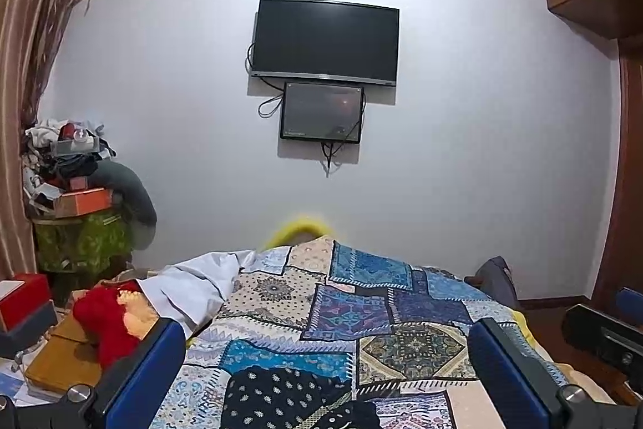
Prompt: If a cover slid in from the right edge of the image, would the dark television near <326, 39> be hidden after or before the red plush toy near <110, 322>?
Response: Before.

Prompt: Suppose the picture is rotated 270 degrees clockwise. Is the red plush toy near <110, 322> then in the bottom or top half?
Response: Bottom.

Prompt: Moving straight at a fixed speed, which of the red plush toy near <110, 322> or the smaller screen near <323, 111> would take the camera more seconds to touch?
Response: The smaller screen.

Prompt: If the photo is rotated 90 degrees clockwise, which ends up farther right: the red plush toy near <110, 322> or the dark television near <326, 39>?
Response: The dark television.

